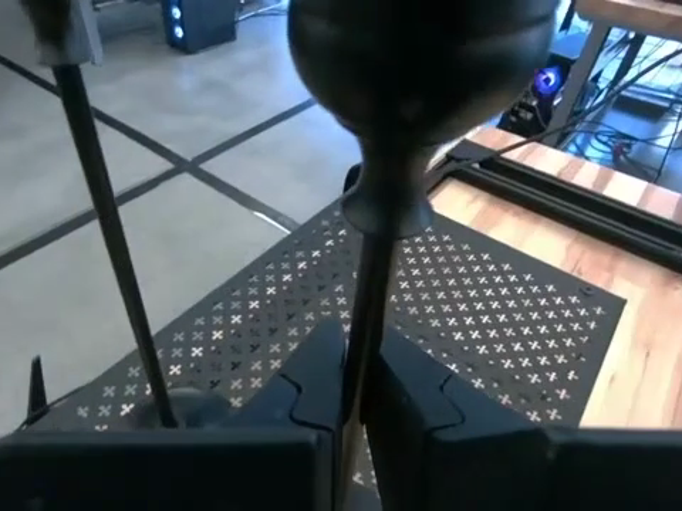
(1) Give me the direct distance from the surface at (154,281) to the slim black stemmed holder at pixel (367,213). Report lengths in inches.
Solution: 67.3 inches
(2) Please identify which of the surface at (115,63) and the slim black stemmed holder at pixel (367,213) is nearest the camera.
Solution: The slim black stemmed holder at pixel (367,213)
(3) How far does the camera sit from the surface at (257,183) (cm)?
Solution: 213.8 centimeters
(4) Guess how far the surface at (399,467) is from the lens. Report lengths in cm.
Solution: 7.2 centimeters
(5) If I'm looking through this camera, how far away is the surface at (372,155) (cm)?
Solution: 6.9 centimeters
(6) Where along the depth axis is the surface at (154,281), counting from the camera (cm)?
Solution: 163.6 centimeters
